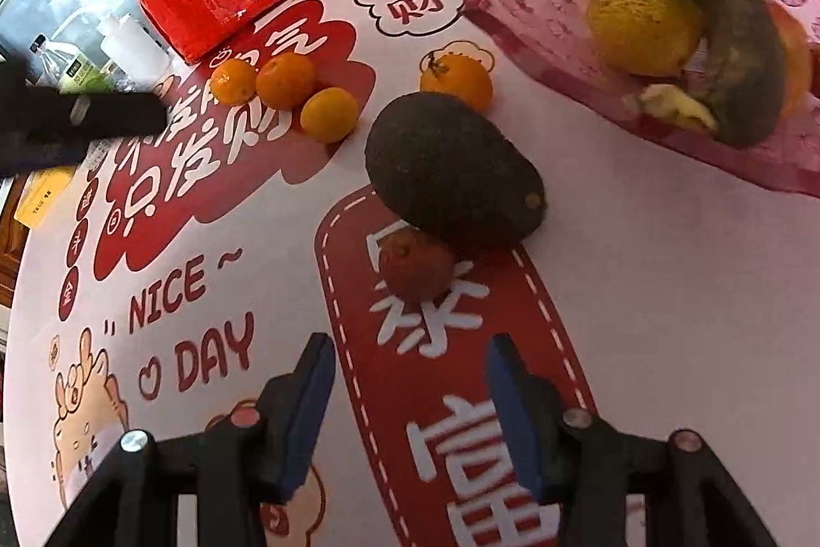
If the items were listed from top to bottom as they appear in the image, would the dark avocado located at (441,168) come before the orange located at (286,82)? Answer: No
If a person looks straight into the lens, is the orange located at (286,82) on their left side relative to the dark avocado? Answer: No
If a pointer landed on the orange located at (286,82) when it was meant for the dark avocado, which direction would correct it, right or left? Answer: Right
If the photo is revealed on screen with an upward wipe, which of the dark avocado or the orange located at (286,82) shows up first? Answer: The dark avocado
